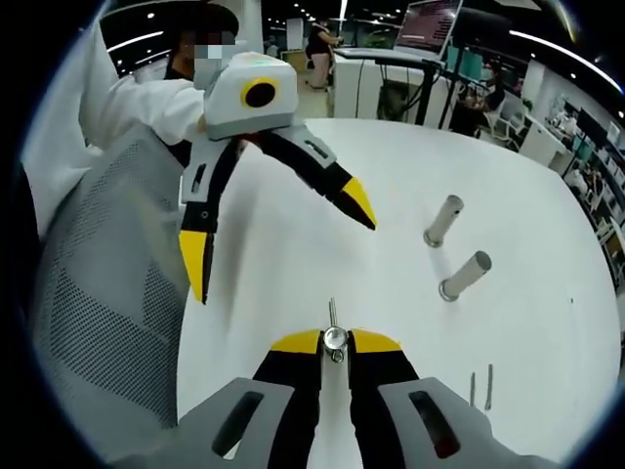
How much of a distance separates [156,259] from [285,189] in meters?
0.198

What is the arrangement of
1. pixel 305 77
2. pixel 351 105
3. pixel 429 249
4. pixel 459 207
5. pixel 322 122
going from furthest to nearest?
pixel 305 77
pixel 351 105
pixel 322 122
pixel 429 249
pixel 459 207

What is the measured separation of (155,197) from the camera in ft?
0.617

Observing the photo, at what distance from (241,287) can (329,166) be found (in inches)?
5.68

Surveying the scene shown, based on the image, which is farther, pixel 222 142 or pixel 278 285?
pixel 278 285

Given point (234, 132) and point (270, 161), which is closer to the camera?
point (234, 132)

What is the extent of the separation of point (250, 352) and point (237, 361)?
16mm

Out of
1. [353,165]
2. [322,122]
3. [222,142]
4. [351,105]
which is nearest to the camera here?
[222,142]

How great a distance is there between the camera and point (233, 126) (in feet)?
0.437

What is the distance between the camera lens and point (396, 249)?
0.218 metres

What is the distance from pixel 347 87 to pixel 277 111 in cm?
200.9

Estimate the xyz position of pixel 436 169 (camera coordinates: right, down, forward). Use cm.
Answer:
(19.3, -12.1, 31.1)

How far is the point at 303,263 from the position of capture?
0.210 m

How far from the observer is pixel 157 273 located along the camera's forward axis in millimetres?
189

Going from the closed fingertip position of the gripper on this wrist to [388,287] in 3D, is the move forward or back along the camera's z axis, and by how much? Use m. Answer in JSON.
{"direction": "forward", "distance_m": 0.067}

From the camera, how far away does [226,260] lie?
0.690 feet

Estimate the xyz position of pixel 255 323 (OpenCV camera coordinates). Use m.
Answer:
(-0.064, 0.078, 0.171)

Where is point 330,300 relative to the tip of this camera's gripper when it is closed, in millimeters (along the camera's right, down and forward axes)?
(1, -5, 61)

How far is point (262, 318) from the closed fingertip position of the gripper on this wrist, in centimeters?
8.0

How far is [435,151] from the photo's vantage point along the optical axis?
349 millimetres

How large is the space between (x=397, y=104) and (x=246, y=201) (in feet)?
7.133

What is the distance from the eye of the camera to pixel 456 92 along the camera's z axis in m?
1.257

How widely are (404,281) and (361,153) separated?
0.231 meters

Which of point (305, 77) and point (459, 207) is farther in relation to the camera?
point (305, 77)

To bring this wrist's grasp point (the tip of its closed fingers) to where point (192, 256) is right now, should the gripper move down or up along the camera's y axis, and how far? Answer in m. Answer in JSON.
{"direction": "up", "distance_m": 0.050}

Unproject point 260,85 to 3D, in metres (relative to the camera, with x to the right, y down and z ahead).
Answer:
(-0.044, -0.104, 0.107)

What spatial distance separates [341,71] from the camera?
1470 mm
